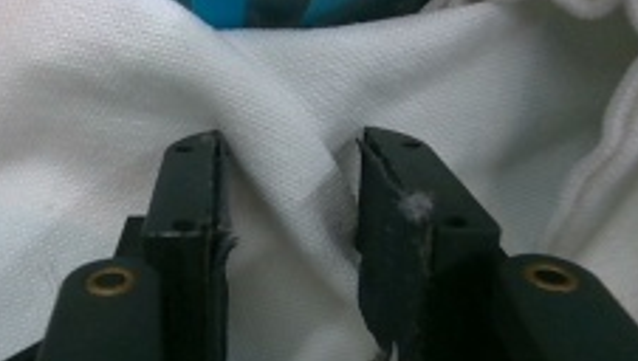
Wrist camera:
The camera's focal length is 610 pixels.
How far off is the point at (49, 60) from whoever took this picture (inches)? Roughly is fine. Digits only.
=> 4
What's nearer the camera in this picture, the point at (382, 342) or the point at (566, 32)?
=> point at (382, 342)
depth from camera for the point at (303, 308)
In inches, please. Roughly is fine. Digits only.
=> 4
